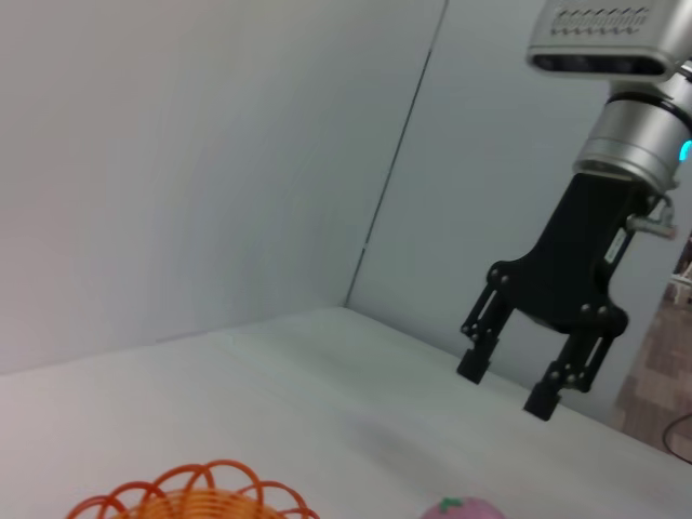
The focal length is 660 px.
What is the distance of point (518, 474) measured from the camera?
23.23 inches

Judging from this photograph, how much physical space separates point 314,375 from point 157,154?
0.881 feet

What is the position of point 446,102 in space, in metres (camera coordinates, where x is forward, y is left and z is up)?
(0.913, -0.148, 0.222)

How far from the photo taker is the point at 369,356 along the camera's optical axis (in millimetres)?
779

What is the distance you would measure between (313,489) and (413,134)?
1.951ft

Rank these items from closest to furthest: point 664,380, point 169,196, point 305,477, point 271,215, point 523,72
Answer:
point 305,477 → point 169,196 → point 271,215 → point 523,72 → point 664,380

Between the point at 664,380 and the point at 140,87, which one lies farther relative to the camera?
the point at 664,380

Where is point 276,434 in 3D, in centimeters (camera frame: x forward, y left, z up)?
(52.9, 5.0, -13.8)

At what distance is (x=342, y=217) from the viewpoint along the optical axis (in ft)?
2.876

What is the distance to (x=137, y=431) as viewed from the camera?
1.554ft

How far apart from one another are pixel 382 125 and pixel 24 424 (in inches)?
23.26

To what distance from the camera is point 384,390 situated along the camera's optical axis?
2.247 ft

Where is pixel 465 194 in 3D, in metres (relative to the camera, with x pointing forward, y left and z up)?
(0.902, -0.173, 0.094)

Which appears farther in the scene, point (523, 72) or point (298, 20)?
point (523, 72)

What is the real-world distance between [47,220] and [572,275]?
0.363 m

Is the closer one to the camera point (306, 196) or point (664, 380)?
point (306, 196)

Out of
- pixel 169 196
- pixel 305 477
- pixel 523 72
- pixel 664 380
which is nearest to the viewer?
pixel 305 477

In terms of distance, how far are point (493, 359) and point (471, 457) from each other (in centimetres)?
31.3

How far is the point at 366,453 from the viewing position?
541mm

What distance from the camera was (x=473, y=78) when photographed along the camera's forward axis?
893 millimetres

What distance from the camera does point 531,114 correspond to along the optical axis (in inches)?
33.68

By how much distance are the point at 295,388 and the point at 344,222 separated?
0.318 meters

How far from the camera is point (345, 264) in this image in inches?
36.82
